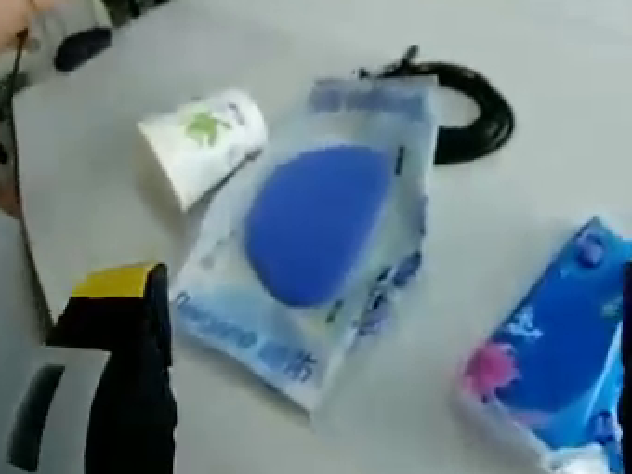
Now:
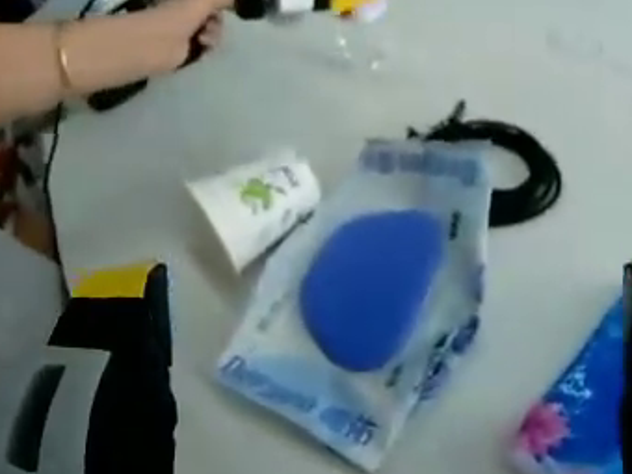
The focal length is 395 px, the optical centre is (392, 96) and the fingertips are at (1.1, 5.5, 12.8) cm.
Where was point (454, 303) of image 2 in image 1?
[397, 237]
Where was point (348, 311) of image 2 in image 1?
[291, 245]
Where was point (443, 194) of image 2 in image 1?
[389, 129]
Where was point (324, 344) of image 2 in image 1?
[266, 279]
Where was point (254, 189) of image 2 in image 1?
[201, 124]
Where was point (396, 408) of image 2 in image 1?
[335, 343]
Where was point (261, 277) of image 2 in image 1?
[206, 214]
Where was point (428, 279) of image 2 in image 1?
[372, 214]
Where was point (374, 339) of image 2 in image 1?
[317, 274]
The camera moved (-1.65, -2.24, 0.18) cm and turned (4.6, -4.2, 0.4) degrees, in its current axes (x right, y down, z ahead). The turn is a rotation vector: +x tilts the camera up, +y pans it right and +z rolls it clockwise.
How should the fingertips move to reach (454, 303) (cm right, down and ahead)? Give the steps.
Same point in image 1: (397, 237)
Lens distortion: too large to triangulate
Depth by eye: about 19.9 cm
Right of the camera: about 3.5 cm
Down from the camera: about 11.7 cm
Offset = (right, down, depth) - fingertips = (3.5, 11.7, 19.9) - (1.1, 5.5, 12.8) = (2.4, 6.2, 7.1) cm
Between the fingers? no
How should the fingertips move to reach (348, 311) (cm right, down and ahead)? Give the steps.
Same point in image 1: (291, 245)
Lens distortion: too large to triangulate
Depth by eye: about 19.8 cm
Right of the camera: about -2.5 cm
Down from the camera: about 12.1 cm
Offset = (right, down, depth) - fingertips = (-2.5, 12.1, 19.8) - (1.1, 5.5, 12.8) = (-3.6, 6.6, 7.0) cm
Between the fingers? no
